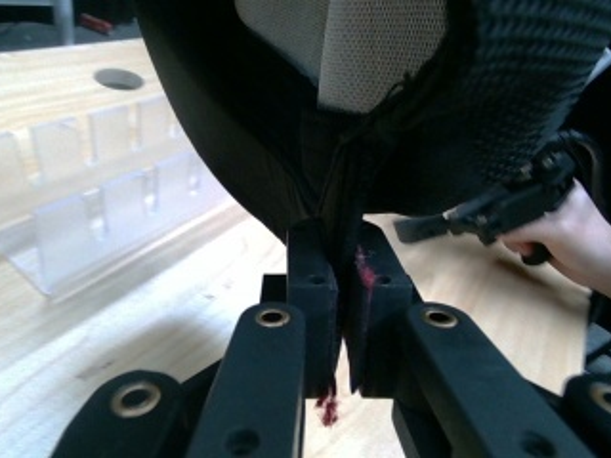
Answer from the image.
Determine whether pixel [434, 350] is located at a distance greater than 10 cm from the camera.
No
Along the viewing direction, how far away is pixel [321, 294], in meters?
0.079 m.
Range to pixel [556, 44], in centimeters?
Roughly 6.5 cm from the viewpoint.
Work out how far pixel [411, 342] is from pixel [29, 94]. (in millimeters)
Somewhere around 436 mm.
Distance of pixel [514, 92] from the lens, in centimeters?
I'd say 6.9 cm.
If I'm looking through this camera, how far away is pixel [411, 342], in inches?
Pixel [411, 342] sits about 2.8 in away.
